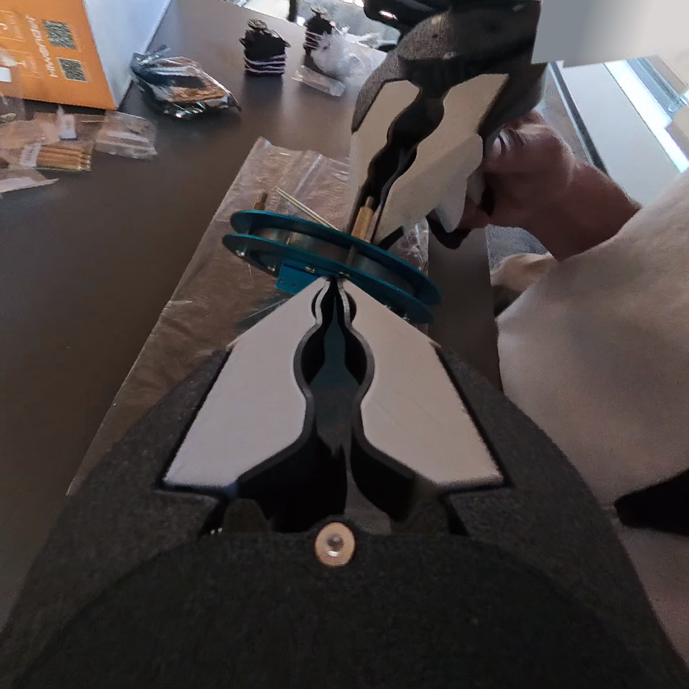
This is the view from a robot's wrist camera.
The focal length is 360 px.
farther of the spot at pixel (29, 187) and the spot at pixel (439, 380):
The spot at pixel (29, 187).
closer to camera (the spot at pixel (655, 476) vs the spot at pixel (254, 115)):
The spot at pixel (655, 476).
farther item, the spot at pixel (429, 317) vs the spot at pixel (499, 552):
The spot at pixel (429, 317).
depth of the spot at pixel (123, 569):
5.5 cm.
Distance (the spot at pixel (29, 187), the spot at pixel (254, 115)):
21.0 cm.
